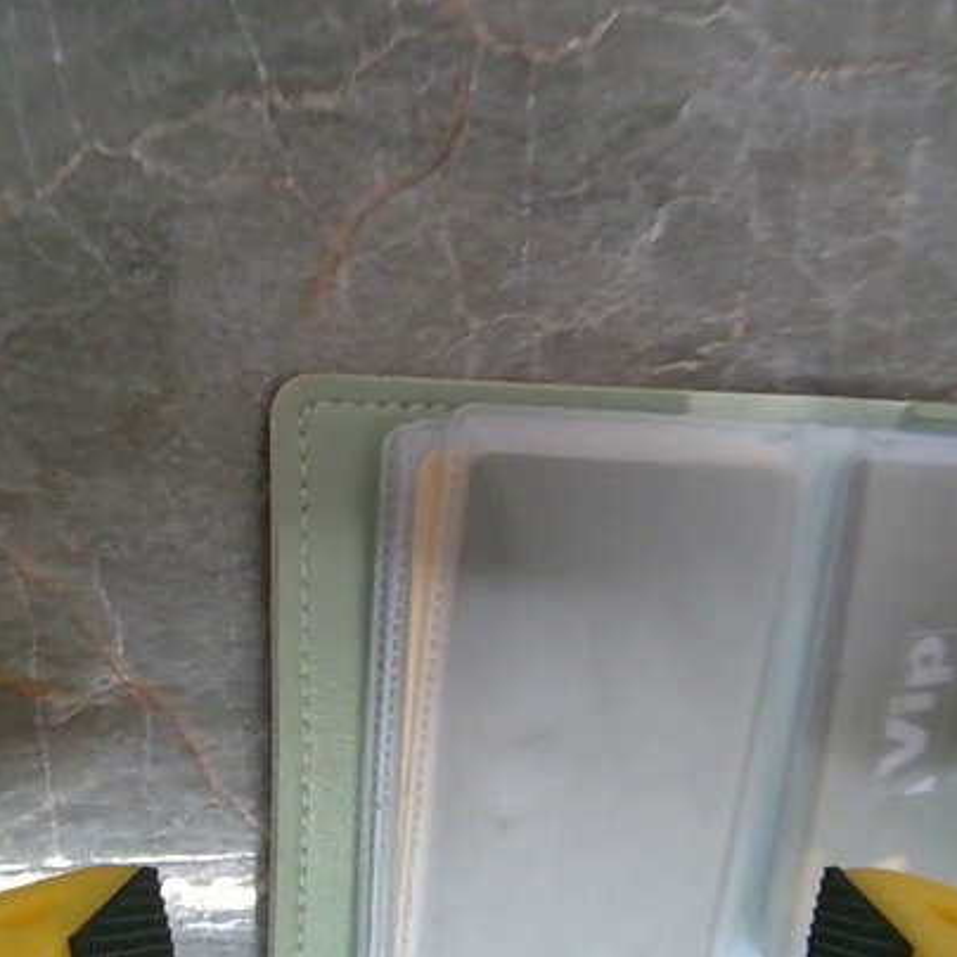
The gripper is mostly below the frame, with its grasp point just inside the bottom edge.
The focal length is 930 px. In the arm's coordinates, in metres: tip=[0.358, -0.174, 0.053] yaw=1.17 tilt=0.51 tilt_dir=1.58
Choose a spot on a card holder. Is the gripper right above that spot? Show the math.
Card holder: pixel (306, 707)
Where the gripper would land: (361, 759)
Error right in the picture ≈ -0.007 m
Error up in the picture ≈ 0.009 m
Picture right, in the arm's axes = (cos(yaw), sin(yaw)) = (cos(1.17), sin(1.17)) = (0.390, 0.921)
Picture up, in the arm's axes = (-sin(yaw), cos(yaw)) = (-0.921, 0.390)
Move = error right × picture right + error up × picture up = -0.007 × (0.390, 0.921) + 0.009 × (-0.921, 0.390) = (-0.011, -0.003) m
New position = tip + move = (0.358, -0.174) + (-0.011, -0.003) = (0.347, -0.177) m
Length of the move = √((-0.011)² + (-0.003)²) = 0.011 m
Lined up (within 0.02 m)? 0.011 < 0.02, so yes
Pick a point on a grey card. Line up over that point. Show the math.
Grey card: pixel (595, 707)
Where the gripper would land: (361, 759)
Error right in the picture ≈ 0.035 m
Error up in the picture ≈ 0.003 m
Picture right, in the arm's axes = (cos(yaw), sin(yaw)) = (cos(1.17), sin(1.17)) = (0.390, 0.921)
Picture up, in the arm's axes = (-sin(yaw), cos(yaw)) = (-0.921, 0.390)
Move = error right × picture right + error up × picture up = 0.035 × (0.390, 0.921) + 0.003 × (-0.921, 0.390) = (0.011, 0.033) m
New position = tip + move = (0.358, -0.174) + (0.011, 0.033) = (0.369, -0.141) m
Length of the move = √(0.011² + 0.033²) = 0.035 m
Lined up already (within 0.02 m)? 0.035 ≥ 0.02, so no
